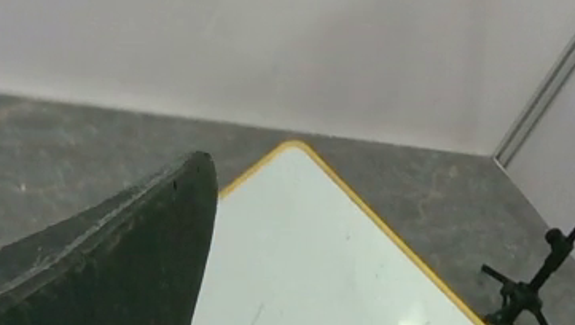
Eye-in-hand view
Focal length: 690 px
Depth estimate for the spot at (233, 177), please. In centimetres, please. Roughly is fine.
Approx. 89 centimetres.

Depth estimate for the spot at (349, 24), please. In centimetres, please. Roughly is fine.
Approx. 97 centimetres.

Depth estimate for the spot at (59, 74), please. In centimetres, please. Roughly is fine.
Approx. 88 centimetres.

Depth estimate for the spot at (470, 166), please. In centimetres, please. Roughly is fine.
Approx. 117 centimetres.

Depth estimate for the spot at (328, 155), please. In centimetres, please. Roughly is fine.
Approx. 103 centimetres.

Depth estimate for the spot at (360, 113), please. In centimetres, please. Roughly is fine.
Approx. 109 centimetres.

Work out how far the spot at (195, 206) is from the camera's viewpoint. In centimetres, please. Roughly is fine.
Approx. 14 centimetres.

